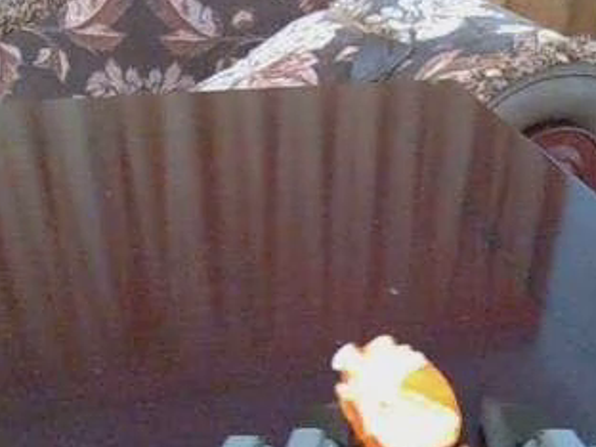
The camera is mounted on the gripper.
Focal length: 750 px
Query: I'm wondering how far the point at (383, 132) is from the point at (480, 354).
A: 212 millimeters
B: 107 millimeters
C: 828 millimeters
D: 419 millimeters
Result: A
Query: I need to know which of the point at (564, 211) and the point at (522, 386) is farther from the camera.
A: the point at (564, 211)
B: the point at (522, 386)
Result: A
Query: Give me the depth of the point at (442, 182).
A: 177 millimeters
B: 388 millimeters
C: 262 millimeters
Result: B
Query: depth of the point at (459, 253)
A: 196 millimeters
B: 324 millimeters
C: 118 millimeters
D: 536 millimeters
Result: B
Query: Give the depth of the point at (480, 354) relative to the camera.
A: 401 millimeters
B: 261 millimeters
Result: B
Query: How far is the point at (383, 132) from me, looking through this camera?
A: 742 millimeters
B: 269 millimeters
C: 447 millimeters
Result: C
